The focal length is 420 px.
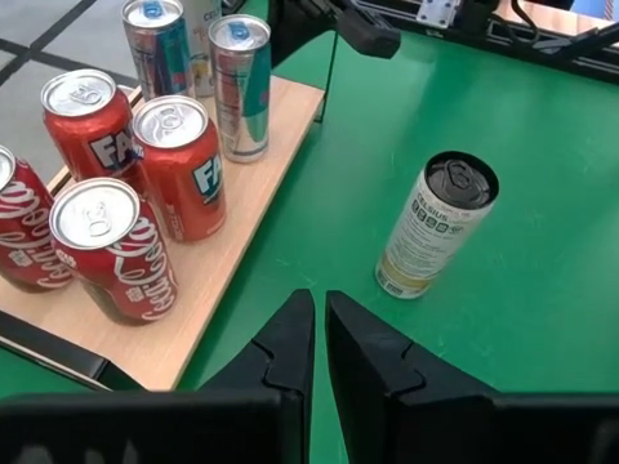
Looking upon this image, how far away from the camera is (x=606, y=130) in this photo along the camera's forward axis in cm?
60.1

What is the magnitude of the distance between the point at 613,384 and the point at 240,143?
414mm

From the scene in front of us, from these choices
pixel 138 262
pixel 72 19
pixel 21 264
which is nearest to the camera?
pixel 138 262

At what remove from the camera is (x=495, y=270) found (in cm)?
45.5

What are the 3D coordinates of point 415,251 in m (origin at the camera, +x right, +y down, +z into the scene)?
(0.087, 0.017, 0.352)

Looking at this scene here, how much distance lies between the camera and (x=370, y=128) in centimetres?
56.1

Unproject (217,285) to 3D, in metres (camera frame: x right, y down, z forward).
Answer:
(-0.081, 0.047, 0.360)

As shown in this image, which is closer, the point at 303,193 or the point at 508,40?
the point at 303,193

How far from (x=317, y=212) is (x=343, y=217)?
2.9 centimetres

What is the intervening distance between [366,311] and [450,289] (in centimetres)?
37.1

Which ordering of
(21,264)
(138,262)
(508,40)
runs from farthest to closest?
1. (508,40)
2. (21,264)
3. (138,262)

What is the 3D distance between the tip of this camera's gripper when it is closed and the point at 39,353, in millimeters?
152

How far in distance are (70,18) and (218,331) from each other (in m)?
2.223

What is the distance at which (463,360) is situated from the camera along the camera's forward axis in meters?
0.395

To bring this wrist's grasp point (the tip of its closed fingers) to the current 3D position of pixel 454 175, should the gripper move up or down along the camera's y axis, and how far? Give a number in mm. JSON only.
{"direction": "up", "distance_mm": 61}

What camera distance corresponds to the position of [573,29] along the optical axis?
0.707 m

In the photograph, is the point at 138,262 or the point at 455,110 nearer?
the point at 138,262

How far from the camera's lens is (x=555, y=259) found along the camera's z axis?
47.1cm

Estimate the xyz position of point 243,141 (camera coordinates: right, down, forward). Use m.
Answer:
(-0.066, -0.090, 0.410)

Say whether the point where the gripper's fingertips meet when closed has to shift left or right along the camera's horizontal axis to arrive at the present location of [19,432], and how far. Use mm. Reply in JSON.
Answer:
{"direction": "left", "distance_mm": 27}

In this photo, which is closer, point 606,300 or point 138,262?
point 138,262

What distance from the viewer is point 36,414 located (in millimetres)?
34

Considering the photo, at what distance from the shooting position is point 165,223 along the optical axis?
0.350m

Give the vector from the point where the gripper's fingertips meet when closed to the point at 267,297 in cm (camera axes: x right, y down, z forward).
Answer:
(-4.4, 4.4, 30.0)

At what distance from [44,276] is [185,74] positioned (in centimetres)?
21.7

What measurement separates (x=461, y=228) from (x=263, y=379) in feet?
0.916

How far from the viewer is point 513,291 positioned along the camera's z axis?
0.442 m
